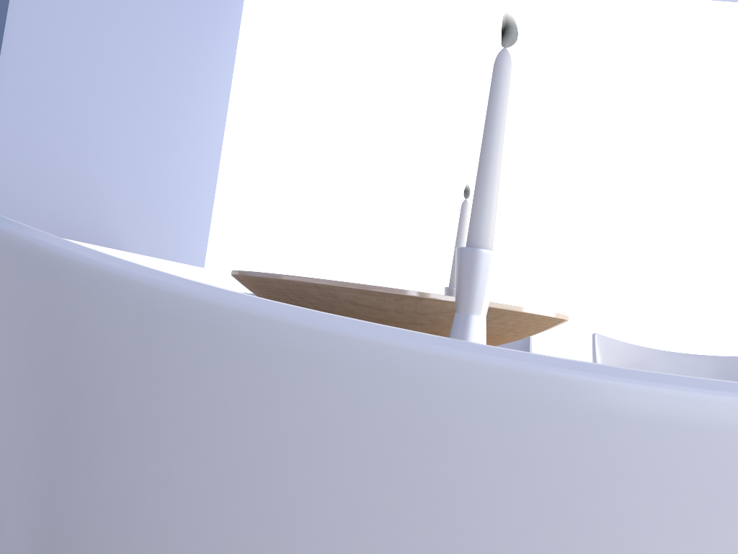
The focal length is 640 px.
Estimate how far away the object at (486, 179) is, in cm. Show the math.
Edges: (503, 18), (471, 342)
True size ≈ 29.5 cm
Apparent size = √((503 - 471)² + (342 - 18)²) = 326 px
Distance from the camera = focal length · true size / apparent size = 640 · 29.5 / 326 = 57.9 cm
